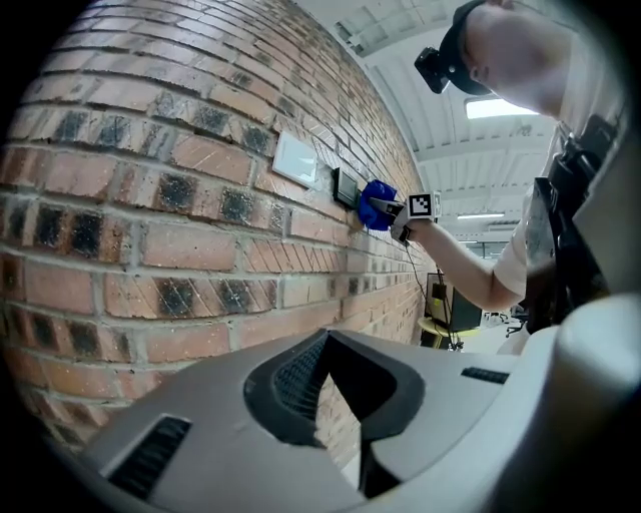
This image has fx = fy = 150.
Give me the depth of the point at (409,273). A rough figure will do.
100 cm
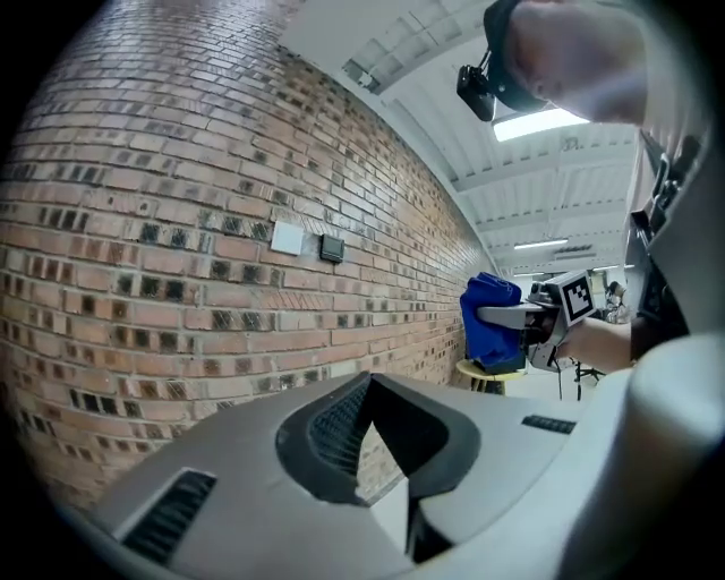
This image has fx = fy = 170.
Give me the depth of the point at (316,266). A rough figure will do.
56 cm
